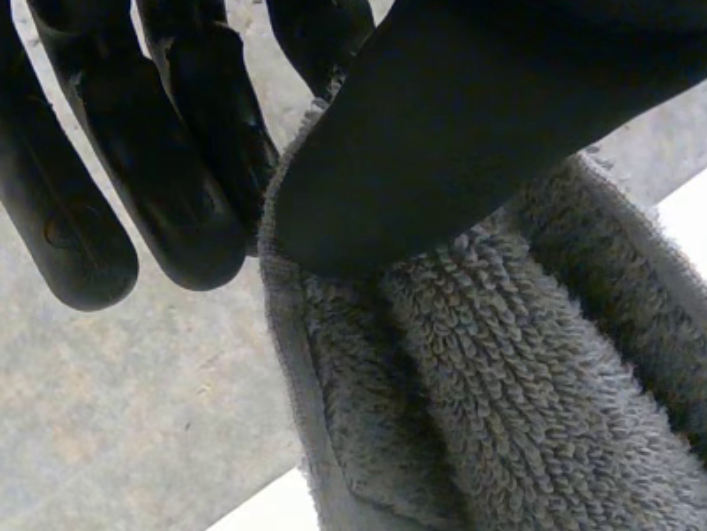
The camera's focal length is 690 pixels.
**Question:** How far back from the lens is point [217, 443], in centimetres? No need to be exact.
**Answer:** 68 centimetres

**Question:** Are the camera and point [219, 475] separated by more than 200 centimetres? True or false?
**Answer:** false

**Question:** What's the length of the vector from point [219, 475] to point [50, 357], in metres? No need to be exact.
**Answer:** 0.21 metres

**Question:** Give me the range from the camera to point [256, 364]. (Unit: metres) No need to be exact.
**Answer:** 0.70 metres

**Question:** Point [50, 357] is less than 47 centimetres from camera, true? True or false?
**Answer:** false

